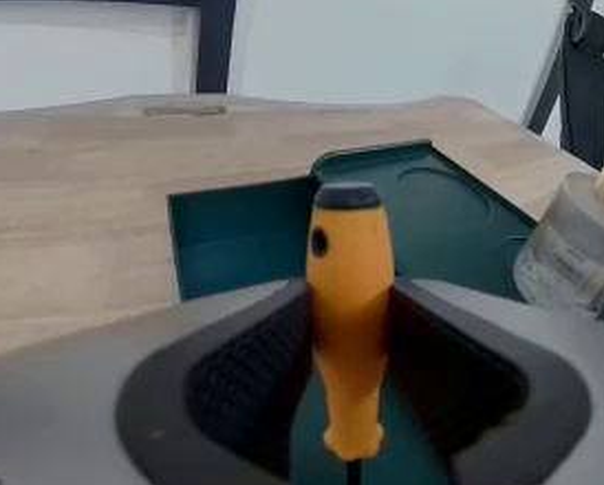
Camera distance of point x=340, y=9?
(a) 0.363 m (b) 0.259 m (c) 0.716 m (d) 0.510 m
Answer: (c) 0.716 m
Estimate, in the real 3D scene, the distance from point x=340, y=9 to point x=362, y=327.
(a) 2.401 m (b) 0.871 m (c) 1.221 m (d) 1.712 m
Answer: (b) 0.871 m
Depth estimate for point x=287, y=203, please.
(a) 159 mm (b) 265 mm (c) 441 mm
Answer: (b) 265 mm
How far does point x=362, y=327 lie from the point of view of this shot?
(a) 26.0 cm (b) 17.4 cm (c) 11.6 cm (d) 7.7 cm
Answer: (c) 11.6 cm
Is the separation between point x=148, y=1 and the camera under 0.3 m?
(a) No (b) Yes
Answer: (a) No
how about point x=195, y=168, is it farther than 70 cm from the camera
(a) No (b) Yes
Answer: (a) No
